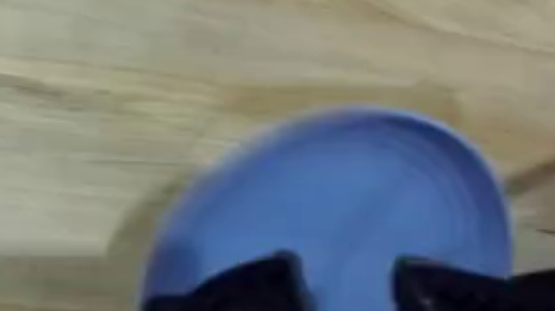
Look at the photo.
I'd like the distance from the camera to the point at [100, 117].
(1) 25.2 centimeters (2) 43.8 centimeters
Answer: (2)
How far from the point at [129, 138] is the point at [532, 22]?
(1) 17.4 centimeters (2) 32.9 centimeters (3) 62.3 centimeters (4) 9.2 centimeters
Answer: (2)
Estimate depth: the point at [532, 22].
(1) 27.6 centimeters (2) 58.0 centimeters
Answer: (2)
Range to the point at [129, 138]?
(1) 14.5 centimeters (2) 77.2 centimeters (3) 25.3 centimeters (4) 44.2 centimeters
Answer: (4)
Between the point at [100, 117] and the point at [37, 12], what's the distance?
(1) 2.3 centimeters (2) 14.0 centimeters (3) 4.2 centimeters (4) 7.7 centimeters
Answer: (4)
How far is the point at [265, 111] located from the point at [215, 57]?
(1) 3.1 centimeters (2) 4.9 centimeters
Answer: (2)
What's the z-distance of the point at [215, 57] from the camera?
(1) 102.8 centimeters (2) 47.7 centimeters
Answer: (2)
